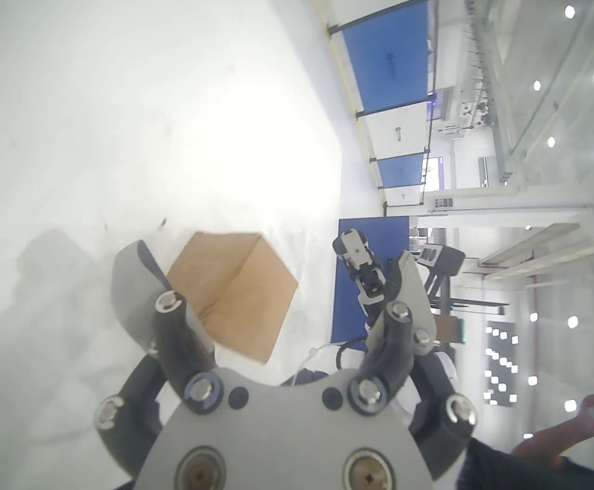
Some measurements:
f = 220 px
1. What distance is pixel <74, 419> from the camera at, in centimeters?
13 centimeters
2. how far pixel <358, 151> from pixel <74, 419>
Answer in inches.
162 inches
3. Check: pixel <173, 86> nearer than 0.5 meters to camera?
Yep
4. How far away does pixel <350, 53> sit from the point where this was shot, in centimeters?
257 centimeters
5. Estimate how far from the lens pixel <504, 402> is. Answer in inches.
165 inches
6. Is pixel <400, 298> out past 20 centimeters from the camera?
Nope
